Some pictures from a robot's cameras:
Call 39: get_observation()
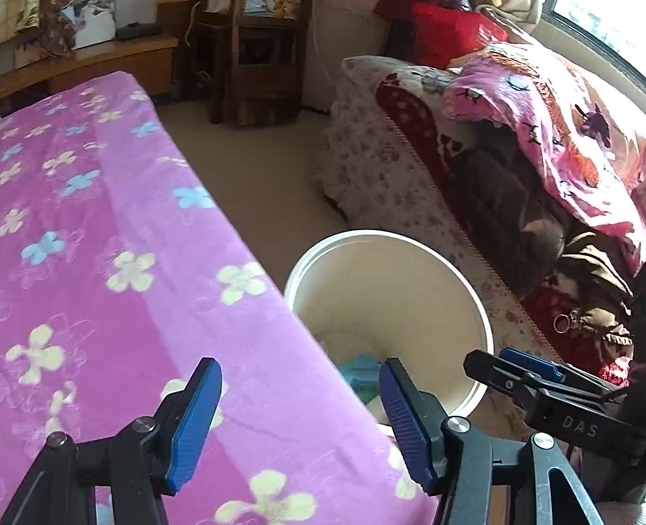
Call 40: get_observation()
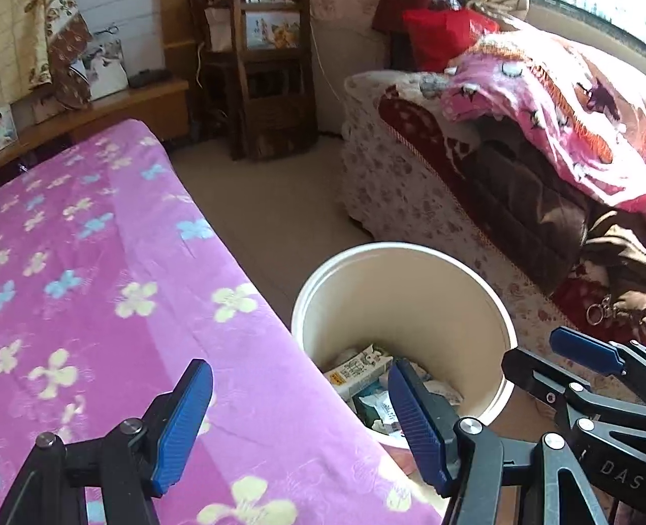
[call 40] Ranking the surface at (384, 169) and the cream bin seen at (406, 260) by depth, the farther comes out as the surface at (384, 169).
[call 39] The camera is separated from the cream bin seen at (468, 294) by 15.2 inches.
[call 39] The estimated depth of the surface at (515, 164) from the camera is 18.6 inches.
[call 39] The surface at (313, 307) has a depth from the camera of 18.0 inches.
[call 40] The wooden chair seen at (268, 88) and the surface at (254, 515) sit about 60.7 inches from each other.
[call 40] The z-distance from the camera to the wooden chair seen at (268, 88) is 51.3 inches.
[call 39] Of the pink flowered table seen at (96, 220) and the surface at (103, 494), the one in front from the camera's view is the surface at (103, 494).
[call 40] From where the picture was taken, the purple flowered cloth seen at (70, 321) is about 7.5 inches away.
